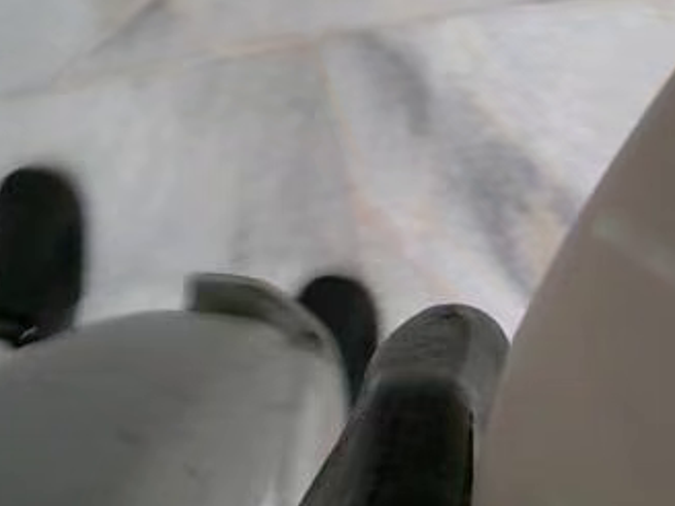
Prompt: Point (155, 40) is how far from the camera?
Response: 634mm.

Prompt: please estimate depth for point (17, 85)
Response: About 651mm.

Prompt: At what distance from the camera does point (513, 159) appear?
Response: I'd estimate 621mm.

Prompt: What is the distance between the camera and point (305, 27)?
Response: Estimated at 622mm.

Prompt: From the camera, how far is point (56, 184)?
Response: It's 651mm away.

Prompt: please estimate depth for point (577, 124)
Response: Close to 614mm.

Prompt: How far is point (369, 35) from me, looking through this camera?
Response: About 618mm from the camera.

